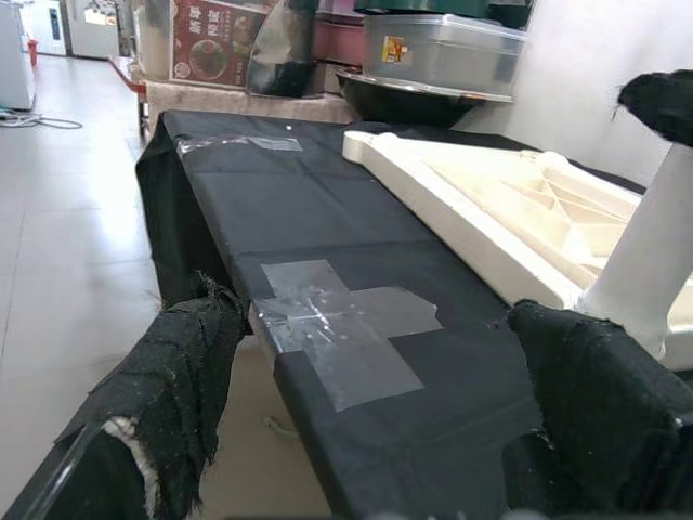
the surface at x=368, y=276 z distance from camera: 14.0 in
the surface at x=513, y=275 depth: 13.9 in
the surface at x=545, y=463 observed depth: 3.3 in
